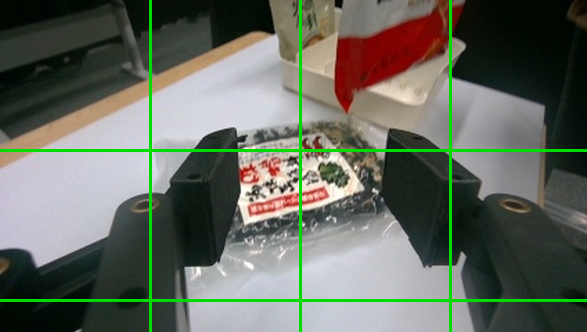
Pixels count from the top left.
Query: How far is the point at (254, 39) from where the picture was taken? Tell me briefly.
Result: Depth: 0.667 meters.
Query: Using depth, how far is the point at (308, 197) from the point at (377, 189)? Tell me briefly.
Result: Close to 0.069 meters.
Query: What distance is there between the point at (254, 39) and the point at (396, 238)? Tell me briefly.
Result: I'd say 0.551 meters.
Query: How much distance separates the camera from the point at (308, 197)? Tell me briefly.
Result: Maybe 0.288 meters.
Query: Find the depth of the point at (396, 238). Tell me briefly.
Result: Its depth is about 0.284 meters.
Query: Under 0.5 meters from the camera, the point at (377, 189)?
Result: Yes.
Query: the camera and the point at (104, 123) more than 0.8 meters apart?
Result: No.
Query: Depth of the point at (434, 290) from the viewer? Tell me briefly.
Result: Close to 0.249 meters.
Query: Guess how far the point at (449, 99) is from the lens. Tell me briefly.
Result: Roughly 0.479 meters.
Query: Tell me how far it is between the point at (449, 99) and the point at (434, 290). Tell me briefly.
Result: About 0.340 meters apart.
